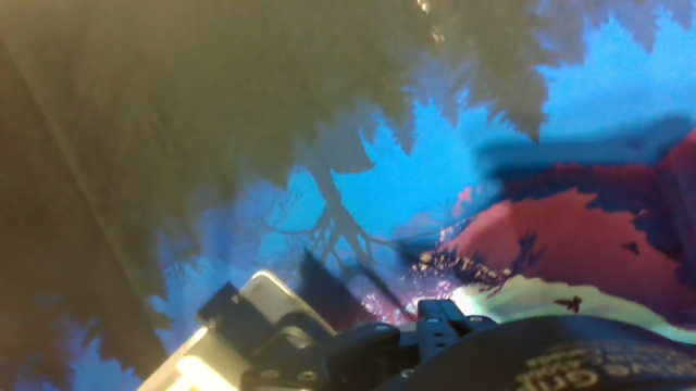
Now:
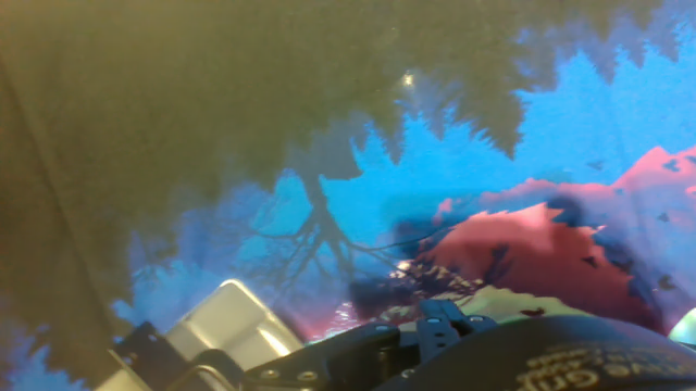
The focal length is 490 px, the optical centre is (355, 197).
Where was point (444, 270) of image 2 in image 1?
[468, 261]
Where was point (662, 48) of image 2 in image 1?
out of view
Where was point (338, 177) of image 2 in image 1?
[350, 171]
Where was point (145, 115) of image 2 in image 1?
[156, 119]
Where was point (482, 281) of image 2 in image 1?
[510, 271]
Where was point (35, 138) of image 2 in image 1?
[60, 148]
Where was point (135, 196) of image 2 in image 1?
[157, 198]
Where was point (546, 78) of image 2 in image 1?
[572, 50]
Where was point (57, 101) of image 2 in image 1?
[74, 111]
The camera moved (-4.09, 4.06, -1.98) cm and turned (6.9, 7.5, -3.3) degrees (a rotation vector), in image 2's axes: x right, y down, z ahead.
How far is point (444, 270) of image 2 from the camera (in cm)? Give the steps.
Match in image 1: (468, 261)
Lens distortion: small
Without the rotation = (468, 261) rotated by (-6.9, -7.5, 3.3) degrees = (398, 325)
Shift in y = 325 - 270 = 55 px
Pixels from centre = 325 - 197 = 128 px
Depth = (focal length * move down - pixels from centre * move ahead) / shift = (490 * 4.06 - 128 * (-1.98)) / 55 = (1989.4 - (-253.44)) / 55 = 2242.84 / 55 = 40.8 cm
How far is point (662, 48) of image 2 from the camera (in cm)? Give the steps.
Match in image 1: out of view, so can't triangulate
Depth: about 37.0 cm
